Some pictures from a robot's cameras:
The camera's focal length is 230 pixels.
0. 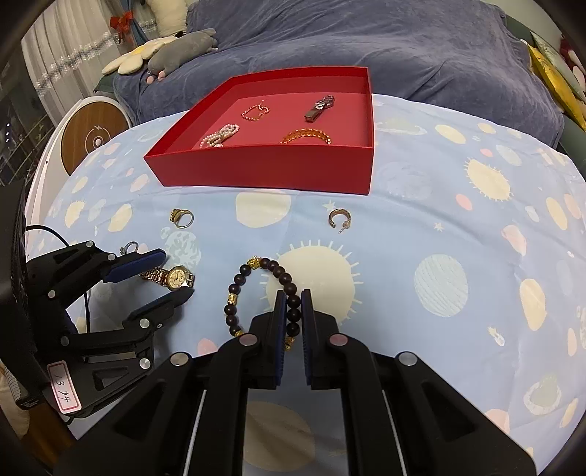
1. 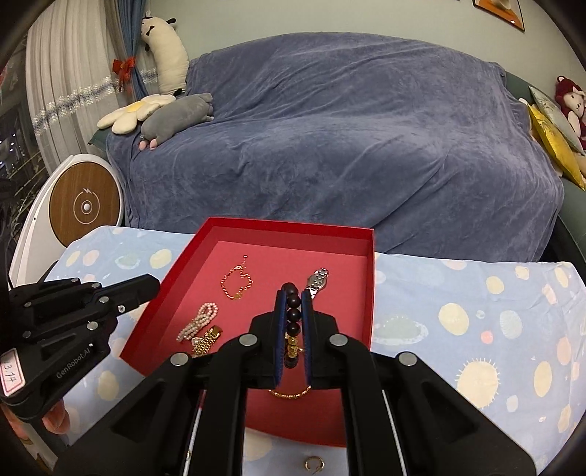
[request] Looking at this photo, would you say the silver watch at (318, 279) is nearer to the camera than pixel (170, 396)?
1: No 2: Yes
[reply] 1: No
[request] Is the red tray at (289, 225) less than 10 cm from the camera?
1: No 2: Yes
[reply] 1: No
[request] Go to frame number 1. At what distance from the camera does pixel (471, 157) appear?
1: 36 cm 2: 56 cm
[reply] 2: 56 cm
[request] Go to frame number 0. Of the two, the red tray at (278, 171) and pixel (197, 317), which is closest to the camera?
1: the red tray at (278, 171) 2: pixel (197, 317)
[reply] 2: pixel (197, 317)
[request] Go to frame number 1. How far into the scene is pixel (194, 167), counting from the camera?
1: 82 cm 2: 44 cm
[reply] 1: 82 cm
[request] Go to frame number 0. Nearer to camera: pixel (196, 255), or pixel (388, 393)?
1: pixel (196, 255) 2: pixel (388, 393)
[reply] 2: pixel (388, 393)
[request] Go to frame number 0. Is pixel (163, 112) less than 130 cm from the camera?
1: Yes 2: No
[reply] 1: Yes
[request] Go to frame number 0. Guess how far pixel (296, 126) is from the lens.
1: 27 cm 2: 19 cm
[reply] 1: 27 cm
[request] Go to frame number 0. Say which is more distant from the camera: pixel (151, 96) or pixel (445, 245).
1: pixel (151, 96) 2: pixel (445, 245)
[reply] 1: pixel (151, 96)
